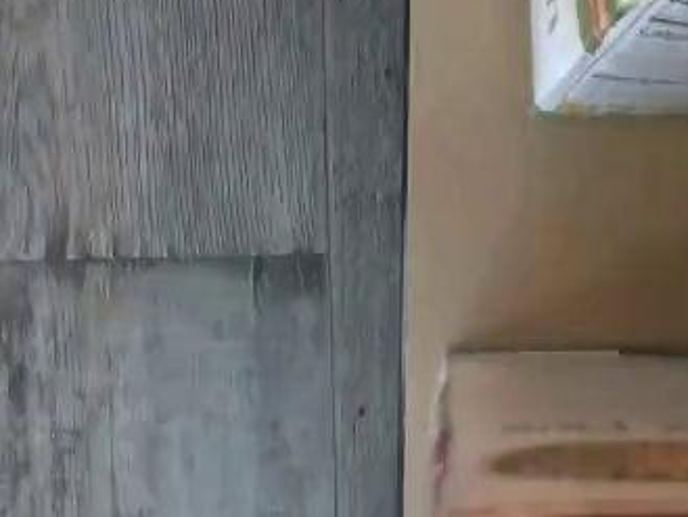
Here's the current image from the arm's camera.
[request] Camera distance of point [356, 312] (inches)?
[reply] About 14.7 in from the camera.
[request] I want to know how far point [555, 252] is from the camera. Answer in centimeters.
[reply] Estimated at 29.0 cm.
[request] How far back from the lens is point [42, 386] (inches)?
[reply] Somewhere near 14.9 in.
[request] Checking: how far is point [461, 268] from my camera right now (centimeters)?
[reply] Around 29.2 cm.
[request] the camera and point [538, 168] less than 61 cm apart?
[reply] yes
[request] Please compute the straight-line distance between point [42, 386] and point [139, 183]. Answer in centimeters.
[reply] About 6.6 cm, straight-line.
